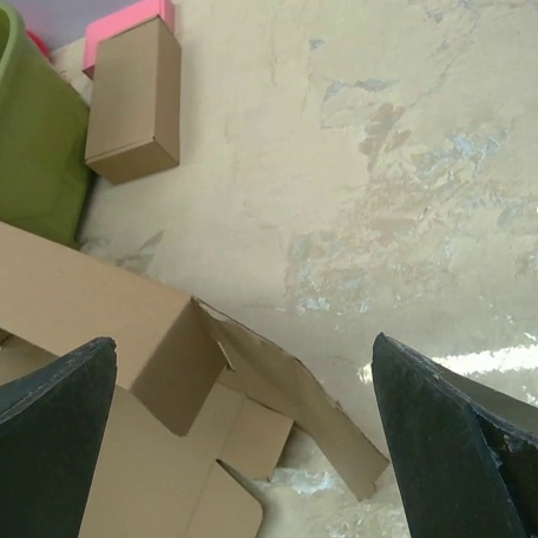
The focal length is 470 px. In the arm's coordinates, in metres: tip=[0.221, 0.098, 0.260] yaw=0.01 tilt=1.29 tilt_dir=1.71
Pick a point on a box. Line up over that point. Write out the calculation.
Box: pixel (132, 136)
Spot straight below the gripper: (370, 423)
Offset right in the picture ≈ -0.209 m
Offset up in the picture ≈ 0.297 m
Picture right, in the arm's axes = (cos(yaw), sin(yaw)) = (cos(0.01), sin(0.01)) = (1.000, 0.010)
Picture up, in the arm's axes = (-sin(yaw), cos(yaw)) = (-0.010, 1.000)
Move = offset right · picture right + offset up · picture up = -0.209 · (1.000, 0.010) + 0.297 · (-0.010, 1.000) = (-0.212, 0.295) m
Target = tip + move = (0.221, 0.098) + (-0.212, 0.295) = (0.009, 0.393) m
Length of the move = √((-0.212)² + 0.295²) = 0.363 m
Lined up to begin with (within 0.02 m)? 0.363 ≥ 0.02, so no
